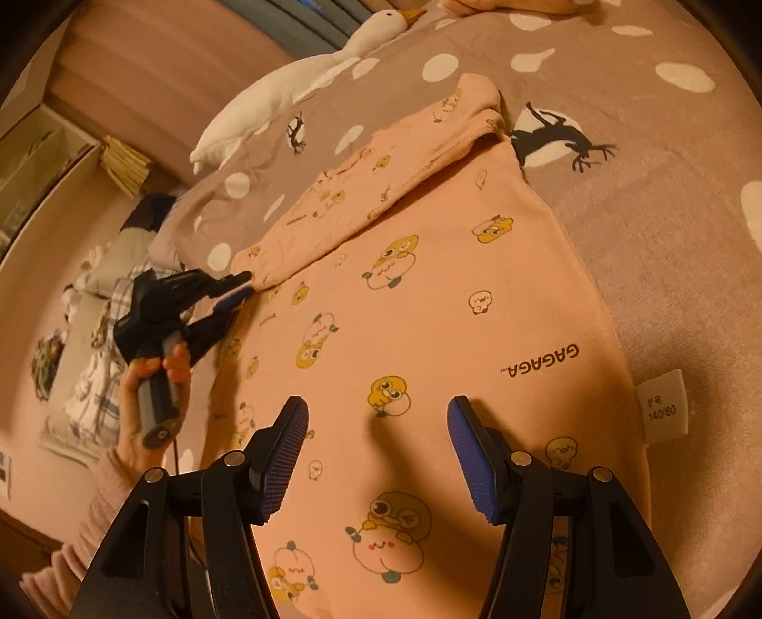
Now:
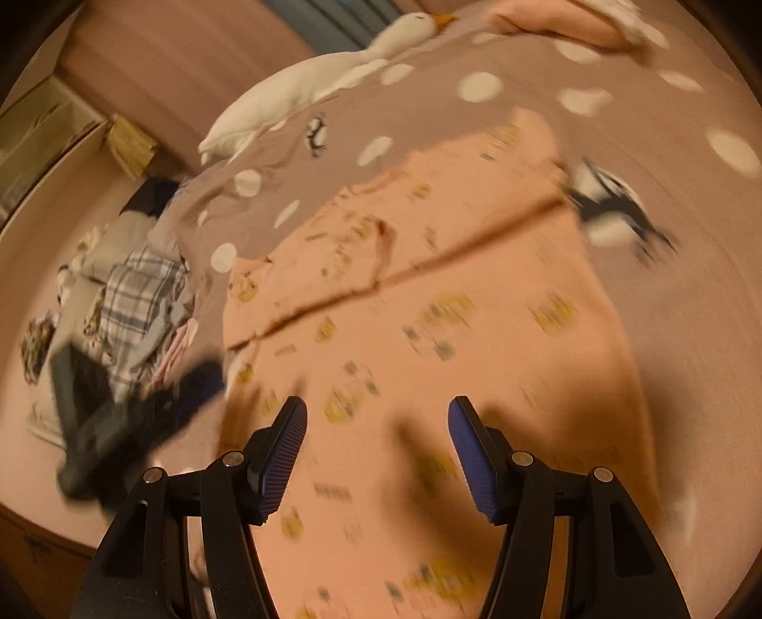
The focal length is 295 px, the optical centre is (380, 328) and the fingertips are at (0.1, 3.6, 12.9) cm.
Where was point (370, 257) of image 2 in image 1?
[338, 223]
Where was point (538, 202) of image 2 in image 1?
[474, 140]
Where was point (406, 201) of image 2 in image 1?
[369, 172]
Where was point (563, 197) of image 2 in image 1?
[499, 134]
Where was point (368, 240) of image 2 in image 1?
[337, 210]
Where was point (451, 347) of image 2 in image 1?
[403, 280]
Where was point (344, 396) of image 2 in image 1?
[312, 345]
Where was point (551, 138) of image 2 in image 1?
[491, 91]
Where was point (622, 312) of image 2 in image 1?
[562, 216]
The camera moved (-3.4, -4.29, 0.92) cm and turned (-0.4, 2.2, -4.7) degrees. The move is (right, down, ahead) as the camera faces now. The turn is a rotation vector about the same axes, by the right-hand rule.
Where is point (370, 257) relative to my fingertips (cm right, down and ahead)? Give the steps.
In image 1: (338, 223)
Lens distortion: too large to triangulate
Estimated depth ≈ 25.3 cm
Right of the camera = (x − centre x) × depth ÷ focal length = (370 − 380) × 25.3 ÷ 295 = -0.9 cm
Down from the camera = (y − centre y) × depth ÷ focal length = (257 − 328) × 25.3 ÷ 295 = -6.1 cm
From the fingertips = (right, down, depth) − fingertips = (-0.9, -6.1, 25.3) − (0.1, 3.6, 12.9) = (-1.0, -9.7, 12.4) cm
Between the fingers? no
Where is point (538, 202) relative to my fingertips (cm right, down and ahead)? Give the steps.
In image 1: (474, 140)
Lens distortion: too large to triangulate
Estimated depth ≈ 15.4 cm
Right of the camera ≈ 10.0 cm
Down from the camera ≈ -7.9 cm
From the fingertips = (right, down, depth) − fingertips = (10.0, -7.9, 15.4) − (0.1, 3.6, 12.9) = (9.9, -11.5, 2.5) cm
Between the fingers? no
